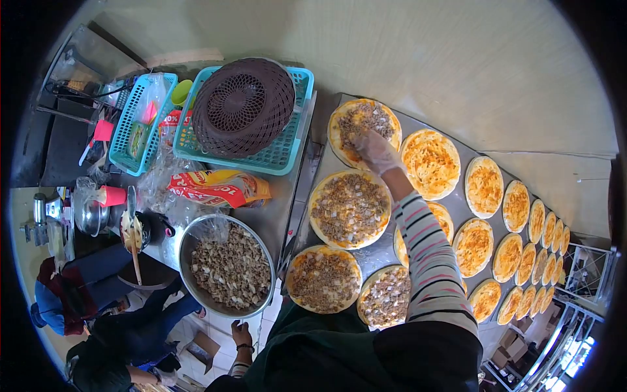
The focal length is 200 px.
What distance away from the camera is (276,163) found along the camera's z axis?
47.1 centimetres

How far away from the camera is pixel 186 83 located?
0.38 meters

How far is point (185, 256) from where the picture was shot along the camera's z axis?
0.43 meters

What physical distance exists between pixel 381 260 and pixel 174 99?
2.437ft

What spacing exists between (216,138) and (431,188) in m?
0.54

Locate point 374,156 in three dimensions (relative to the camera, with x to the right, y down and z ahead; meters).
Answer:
(0.121, -0.100, 0.405)

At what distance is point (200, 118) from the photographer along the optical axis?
1.070ft

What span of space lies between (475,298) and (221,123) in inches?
35.67

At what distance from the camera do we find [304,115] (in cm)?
36.7

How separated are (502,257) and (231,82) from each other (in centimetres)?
97.5

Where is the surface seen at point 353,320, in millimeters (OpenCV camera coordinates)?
(101, 332, 497)

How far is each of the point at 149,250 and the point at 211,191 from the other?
0.48 metres

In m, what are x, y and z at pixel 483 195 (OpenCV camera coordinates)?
(0.534, -0.028, 0.481)

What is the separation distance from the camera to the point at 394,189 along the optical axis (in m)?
0.40

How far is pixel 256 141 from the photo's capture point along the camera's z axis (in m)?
0.34

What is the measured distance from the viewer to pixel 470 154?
49.7 centimetres

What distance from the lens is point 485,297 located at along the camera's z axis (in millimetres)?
485

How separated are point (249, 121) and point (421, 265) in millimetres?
410
